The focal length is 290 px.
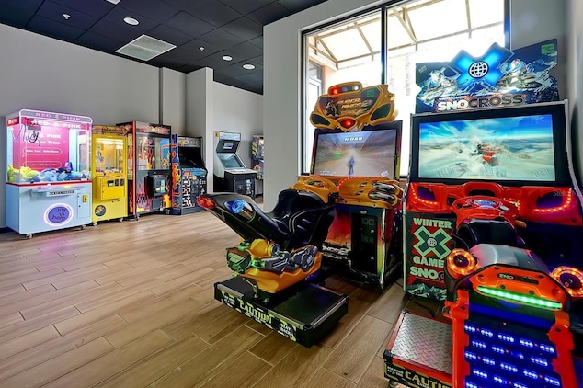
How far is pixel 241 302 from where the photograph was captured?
2047 millimetres

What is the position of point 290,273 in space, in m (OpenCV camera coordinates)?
(-0.01, 0.54, 1.98)

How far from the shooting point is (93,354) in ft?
5.38

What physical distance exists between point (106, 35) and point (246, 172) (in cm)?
373

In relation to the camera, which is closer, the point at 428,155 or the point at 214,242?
the point at 428,155

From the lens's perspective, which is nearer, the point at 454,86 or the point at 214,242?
the point at 454,86

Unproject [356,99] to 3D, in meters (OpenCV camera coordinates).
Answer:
(0.65, -0.95, 2.91)

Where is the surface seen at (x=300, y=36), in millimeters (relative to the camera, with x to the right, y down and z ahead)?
(121, -2170, 3979)

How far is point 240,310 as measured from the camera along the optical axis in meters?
2.07

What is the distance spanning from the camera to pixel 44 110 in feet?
15.5

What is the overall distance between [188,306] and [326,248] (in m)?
1.34

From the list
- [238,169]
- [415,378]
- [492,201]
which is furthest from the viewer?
[238,169]

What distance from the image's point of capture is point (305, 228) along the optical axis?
221cm

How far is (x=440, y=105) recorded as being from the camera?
232 cm

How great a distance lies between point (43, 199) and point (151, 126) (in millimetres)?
2136

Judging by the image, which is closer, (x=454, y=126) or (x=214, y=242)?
(x=454, y=126)

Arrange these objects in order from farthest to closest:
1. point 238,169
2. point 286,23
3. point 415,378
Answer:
point 238,169 > point 286,23 > point 415,378

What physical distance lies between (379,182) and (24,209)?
15.6 feet

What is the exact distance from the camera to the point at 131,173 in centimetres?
541

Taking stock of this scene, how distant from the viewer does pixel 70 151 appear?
4772mm

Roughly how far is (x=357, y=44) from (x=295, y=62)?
0.85 metres

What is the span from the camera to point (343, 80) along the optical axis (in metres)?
3.99

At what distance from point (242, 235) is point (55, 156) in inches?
174
